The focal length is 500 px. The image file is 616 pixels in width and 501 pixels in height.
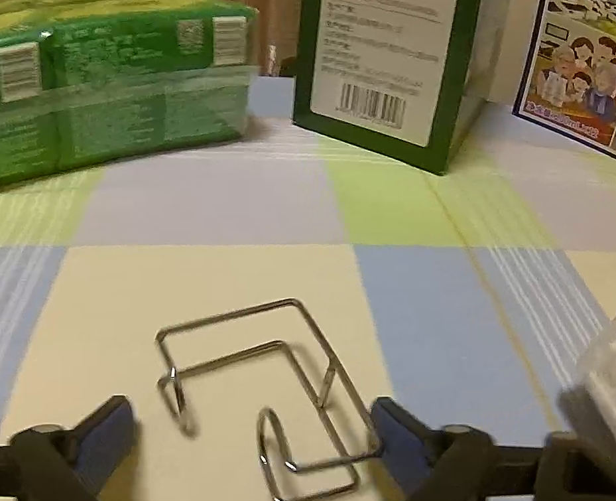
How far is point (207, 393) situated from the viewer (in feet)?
0.570

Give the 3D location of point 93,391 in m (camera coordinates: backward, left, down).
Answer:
(-0.165, 0.078, 0.052)

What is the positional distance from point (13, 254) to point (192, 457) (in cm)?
14.5

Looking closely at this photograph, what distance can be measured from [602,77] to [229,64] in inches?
15.65

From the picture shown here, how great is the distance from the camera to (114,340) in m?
0.186

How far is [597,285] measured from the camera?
0.270 m

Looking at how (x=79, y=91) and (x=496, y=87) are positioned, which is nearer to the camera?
(x=79, y=91)

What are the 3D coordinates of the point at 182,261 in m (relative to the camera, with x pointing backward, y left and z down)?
(-0.232, 0.060, 0.005)

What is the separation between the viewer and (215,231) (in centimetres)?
25.6

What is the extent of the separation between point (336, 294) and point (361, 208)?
0.083 meters

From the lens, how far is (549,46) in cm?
45.5

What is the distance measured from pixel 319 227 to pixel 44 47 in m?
0.185

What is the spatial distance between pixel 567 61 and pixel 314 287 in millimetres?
420

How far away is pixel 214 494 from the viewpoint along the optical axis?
0.141 meters

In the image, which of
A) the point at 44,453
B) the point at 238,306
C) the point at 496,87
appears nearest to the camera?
the point at 44,453

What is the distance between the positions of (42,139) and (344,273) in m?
0.190

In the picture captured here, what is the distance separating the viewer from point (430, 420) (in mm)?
177

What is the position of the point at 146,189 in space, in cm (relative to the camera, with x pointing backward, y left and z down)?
(-28.0, 9.5, -3.7)

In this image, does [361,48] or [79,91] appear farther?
[361,48]

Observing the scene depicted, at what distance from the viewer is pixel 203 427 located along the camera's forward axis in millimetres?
162

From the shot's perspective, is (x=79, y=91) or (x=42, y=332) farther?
(x=79, y=91)

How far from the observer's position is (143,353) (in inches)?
7.22

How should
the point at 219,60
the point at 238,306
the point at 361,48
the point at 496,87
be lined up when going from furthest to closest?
the point at 496,87 → the point at 361,48 → the point at 219,60 → the point at 238,306
